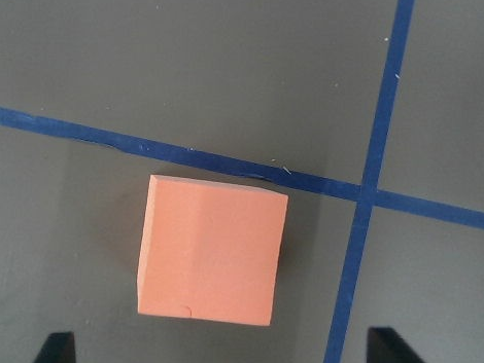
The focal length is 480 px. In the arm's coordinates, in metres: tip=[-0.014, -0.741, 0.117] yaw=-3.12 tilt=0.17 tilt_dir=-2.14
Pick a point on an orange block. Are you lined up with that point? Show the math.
Orange block: at (211, 250)
Spot straight below the gripper: (199, 304)
Gap right in the picture ~ 0.006 m
Gap up in the picture ~ 0.024 m
Picture right, in the arm's axes = (cos(yaw), sin(yaw)) = (cos(-3.12), sin(-3.12)) = (-1.000, -0.022)
Picture up, in the arm's axes = (-sin(yaw), cos(yaw)) = (0.022, -1.000)
Move = gap right * picture right + gap up * picture up = 0.006 * (-1.000, -0.022) + 0.024 * (0.022, -1.000) = (-0.005, -0.024) m
Target = tip + move = (-0.014, -0.741) + (-0.005, -0.024) = (-0.019, -0.765) m
Distance to move = sqrt((-0.005)**2 + (-0.024)**2) = 0.025 m
Lined up (within 0.02 m)? 0.025 >= 0.02, so no
